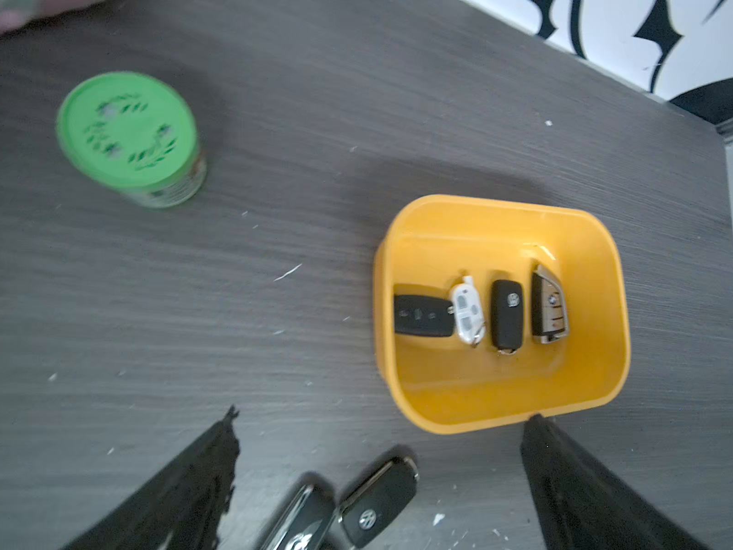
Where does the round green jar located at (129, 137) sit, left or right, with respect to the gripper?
left
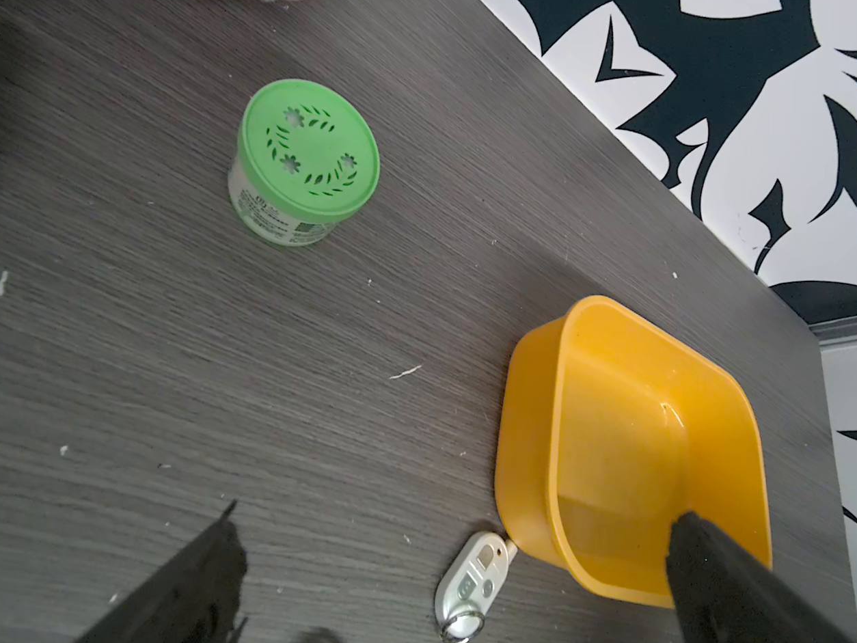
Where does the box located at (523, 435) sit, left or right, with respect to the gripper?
right
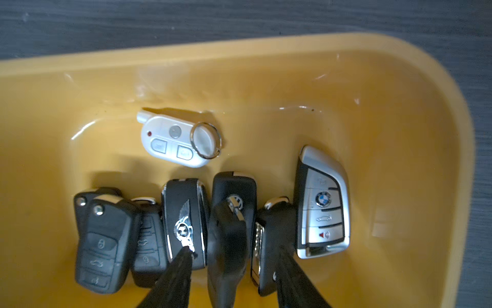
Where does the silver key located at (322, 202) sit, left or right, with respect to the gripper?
right
